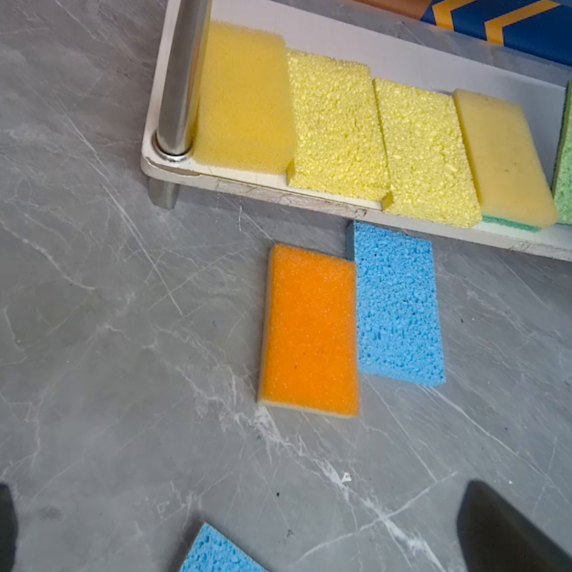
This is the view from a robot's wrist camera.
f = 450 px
If this photo were flipped horizontally, which side of the thick yellow sponge at x=339, y=163 would the pale tan sponge at x=244, y=137 appear on, right or left?
(A) right
(B) left
A
To find the thick yellow sponge at x=339, y=163 in the image after spotting the pale tan sponge at x=244, y=137, should I look left or right?
(A) left
(B) right
B
